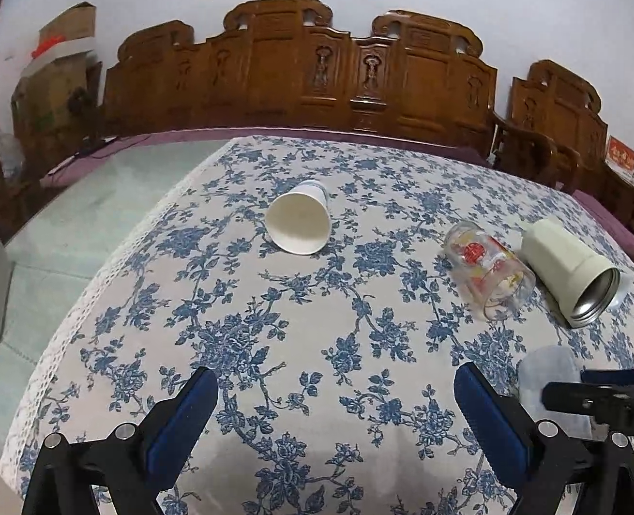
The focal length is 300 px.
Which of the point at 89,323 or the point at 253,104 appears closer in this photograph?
the point at 89,323

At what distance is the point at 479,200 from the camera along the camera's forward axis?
0.490 meters

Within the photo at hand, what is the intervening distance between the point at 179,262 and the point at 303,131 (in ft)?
3.427

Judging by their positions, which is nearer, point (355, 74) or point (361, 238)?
point (361, 238)

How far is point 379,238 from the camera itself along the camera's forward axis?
361 mm

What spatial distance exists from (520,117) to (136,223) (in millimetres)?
1589

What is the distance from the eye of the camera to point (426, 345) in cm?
23.4

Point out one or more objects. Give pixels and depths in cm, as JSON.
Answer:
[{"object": "blue-flowered tablecloth", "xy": [289, 342], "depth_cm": 23.3}, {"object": "white paper cup", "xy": [300, 219], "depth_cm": 31.0}, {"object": "cream metal-lined tumbler", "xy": [570, 270], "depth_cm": 23.8}]

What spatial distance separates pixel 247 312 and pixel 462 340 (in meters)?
0.197

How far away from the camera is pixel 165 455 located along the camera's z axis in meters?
0.063

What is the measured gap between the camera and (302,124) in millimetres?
1270

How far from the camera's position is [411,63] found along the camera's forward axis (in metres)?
1.093

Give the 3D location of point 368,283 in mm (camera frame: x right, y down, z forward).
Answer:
(51, 26, 295)

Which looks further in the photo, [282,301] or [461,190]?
[461,190]

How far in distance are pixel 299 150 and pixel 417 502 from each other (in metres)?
0.623

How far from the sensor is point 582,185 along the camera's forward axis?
1106 mm

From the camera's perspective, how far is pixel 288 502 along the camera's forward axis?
13.4 cm

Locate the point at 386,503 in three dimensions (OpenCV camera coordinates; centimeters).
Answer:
(4.0, 15.0, 13.3)
